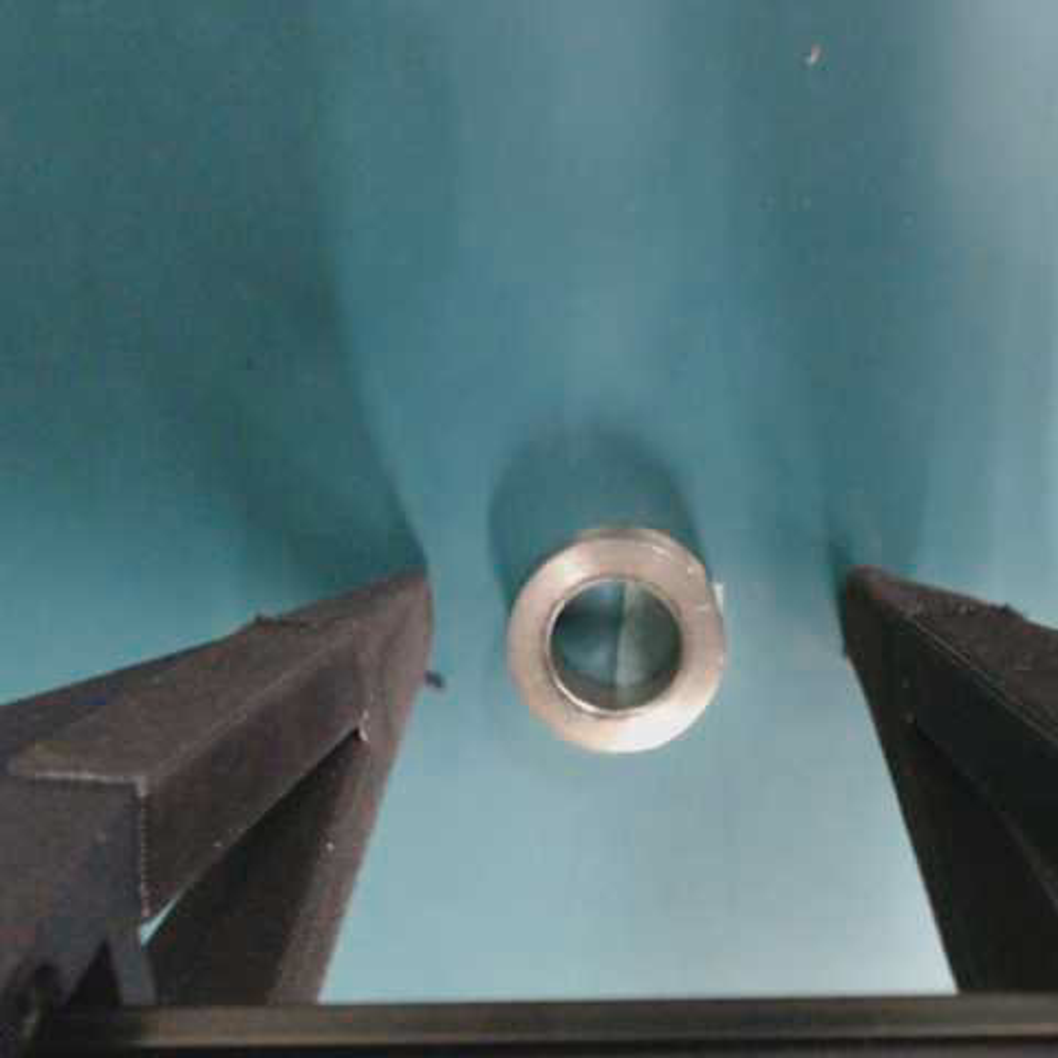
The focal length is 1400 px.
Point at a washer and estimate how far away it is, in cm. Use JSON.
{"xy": [585, 710], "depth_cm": 13.6}
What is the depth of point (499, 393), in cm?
13.9
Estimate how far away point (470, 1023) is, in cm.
7.3
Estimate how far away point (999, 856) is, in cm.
12.6
